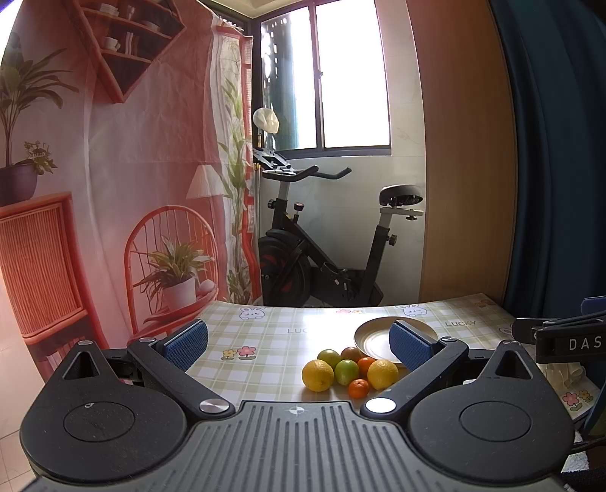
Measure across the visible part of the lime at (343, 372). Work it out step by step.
Real size ≈ 4.5 cm
Opposite edges: (335, 379), (356, 363)
Apparent size = √((356 − 335)² + (379 − 363)²) = 26 px
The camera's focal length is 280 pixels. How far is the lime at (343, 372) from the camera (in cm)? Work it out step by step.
Depth = focal length × real size / apparent size = 280 × 4.5 / 26 = 48.5 cm
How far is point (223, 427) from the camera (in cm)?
5.3
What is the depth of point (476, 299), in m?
0.735
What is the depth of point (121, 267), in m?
0.642
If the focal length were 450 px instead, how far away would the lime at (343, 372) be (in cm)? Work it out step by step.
Depth = focal length × real size / apparent size = 450 × 4.5 / 26 = 77.9 cm
